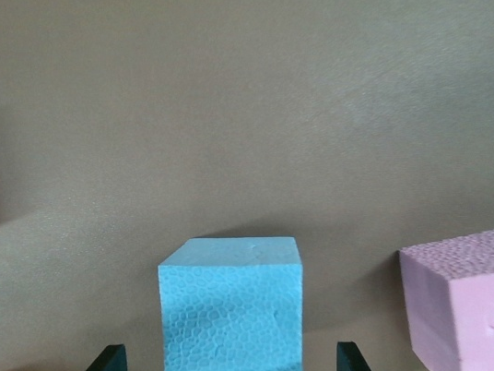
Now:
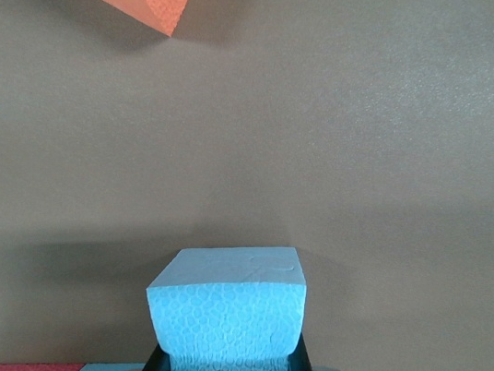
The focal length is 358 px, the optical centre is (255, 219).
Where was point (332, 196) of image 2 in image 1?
out of view
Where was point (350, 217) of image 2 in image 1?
out of view
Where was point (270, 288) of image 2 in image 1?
moved
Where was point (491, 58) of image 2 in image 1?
out of view
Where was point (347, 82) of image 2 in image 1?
out of view
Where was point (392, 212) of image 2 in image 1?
out of view
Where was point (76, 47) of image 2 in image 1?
out of view
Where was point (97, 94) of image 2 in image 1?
out of view
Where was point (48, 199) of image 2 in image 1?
out of view
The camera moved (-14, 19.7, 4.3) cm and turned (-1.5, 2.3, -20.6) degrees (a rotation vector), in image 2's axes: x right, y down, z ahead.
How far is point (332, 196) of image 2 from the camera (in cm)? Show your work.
Same point in image 1: out of view, so can't triangulate
Depth ≈ 18.8 cm
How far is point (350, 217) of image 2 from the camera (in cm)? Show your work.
Same point in image 1: out of view, so can't triangulate
Depth ≈ 18.9 cm
